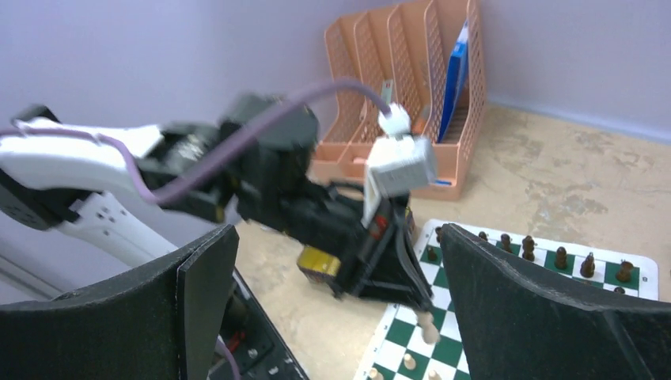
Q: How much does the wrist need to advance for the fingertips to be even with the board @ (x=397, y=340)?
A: Approx. 7.0 centimetres
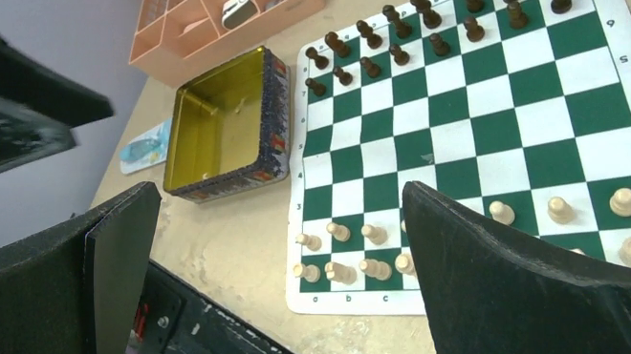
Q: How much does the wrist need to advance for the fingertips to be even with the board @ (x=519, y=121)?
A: Approx. 15.6 centimetres
